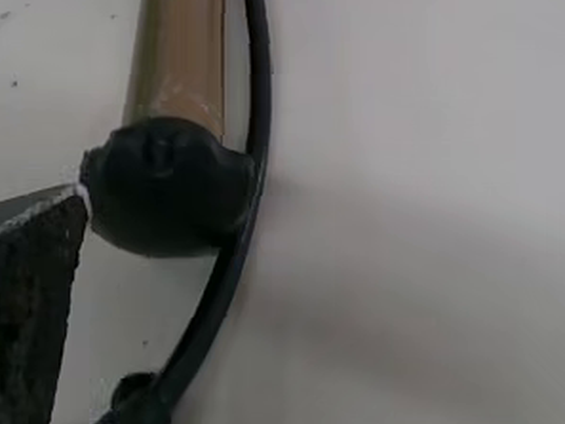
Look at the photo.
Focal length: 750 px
- Would you say the spot at (21, 297) or the spot at (236, 206) is farther from the camera?
- the spot at (236, 206)
- Would you say the spot at (18, 362) or the spot at (187, 204) is farther from the camera?
- the spot at (187, 204)
- Compute the depth of the spot at (33, 210) in camera coordinates. No need to be exact.
- 0.08 m
